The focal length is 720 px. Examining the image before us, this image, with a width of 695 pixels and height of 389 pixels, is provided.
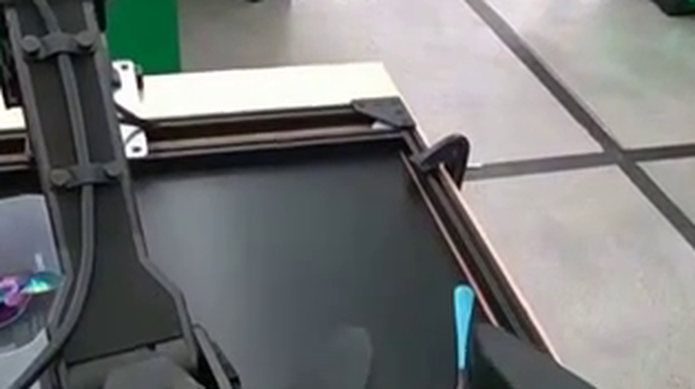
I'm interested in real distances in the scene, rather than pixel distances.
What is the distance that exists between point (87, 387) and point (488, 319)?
40.7 centimetres

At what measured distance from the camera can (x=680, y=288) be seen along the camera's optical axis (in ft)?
6.510

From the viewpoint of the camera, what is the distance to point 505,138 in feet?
8.210

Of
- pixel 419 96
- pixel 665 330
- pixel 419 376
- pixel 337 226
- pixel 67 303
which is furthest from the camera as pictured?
pixel 419 96

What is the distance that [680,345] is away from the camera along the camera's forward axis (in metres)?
1.814

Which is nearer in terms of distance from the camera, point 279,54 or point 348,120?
point 348,120

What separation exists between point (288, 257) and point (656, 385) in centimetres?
136.3

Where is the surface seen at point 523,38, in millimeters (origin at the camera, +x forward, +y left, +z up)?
(3132, -750, 661)

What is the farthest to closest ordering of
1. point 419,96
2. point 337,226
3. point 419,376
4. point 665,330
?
point 419,96, point 665,330, point 337,226, point 419,376

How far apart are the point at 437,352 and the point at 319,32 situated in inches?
98.27

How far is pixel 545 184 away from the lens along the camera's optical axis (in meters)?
2.314

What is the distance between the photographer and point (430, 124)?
8.238ft

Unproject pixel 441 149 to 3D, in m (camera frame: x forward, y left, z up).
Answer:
(0.780, -0.101, 0.048)

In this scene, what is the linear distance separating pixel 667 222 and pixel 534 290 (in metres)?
0.600

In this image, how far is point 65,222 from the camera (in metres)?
0.326

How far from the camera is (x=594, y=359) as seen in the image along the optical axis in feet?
5.744

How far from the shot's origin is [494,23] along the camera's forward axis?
3219 millimetres

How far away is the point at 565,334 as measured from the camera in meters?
1.803

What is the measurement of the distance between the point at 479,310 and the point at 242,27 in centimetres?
243.5

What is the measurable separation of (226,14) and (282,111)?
2.275 meters

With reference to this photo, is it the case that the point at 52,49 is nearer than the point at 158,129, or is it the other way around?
the point at 52,49

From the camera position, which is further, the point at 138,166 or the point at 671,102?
the point at 671,102

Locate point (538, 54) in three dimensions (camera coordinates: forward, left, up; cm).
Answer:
(304.0, -79.4, 57.8)
